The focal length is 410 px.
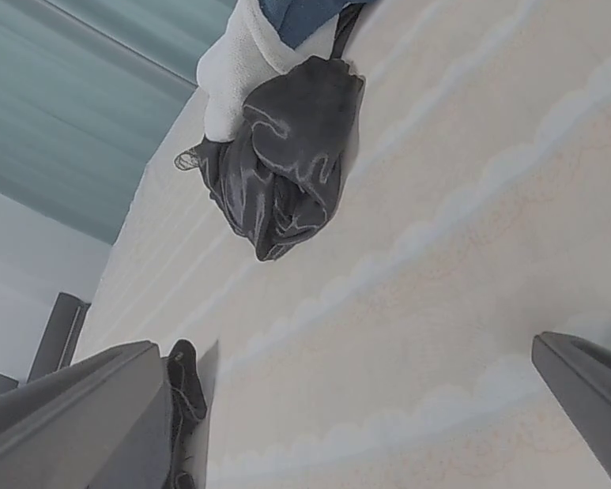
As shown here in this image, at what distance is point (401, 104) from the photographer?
0.770 ft

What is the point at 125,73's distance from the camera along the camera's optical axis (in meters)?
1.753

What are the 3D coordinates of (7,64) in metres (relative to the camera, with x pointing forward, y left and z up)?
(1.696, 1.551, 0.823)

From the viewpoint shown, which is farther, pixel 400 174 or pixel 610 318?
pixel 400 174

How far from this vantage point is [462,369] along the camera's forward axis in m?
0.143

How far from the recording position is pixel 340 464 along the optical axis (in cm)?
17.8

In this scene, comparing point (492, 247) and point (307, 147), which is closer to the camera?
point (492, 247)

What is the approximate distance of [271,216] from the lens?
11.56 inches

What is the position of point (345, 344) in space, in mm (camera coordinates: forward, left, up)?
(205, -19, -50)

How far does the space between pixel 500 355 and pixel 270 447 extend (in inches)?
5.81

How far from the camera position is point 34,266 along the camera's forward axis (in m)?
2.508

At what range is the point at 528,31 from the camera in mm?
159

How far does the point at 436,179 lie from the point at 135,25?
1824mm

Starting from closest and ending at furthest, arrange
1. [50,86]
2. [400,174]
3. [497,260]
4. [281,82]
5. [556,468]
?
[556,468] < [497,260] < [400,174] < [281,82] < [50,86]

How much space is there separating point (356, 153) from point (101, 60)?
191.4 cm

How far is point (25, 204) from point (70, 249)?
1.477 feet

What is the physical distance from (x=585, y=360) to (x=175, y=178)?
35.56 inches

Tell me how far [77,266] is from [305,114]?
289.5 cm

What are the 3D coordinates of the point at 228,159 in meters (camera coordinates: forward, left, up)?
(0.362, 0.070, 0.074)

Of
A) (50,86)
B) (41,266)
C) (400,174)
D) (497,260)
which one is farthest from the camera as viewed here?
(41,266)

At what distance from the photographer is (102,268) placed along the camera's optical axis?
2.770 metres

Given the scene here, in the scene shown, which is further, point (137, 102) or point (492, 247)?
point (137, 102)

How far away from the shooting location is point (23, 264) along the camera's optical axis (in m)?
2.464
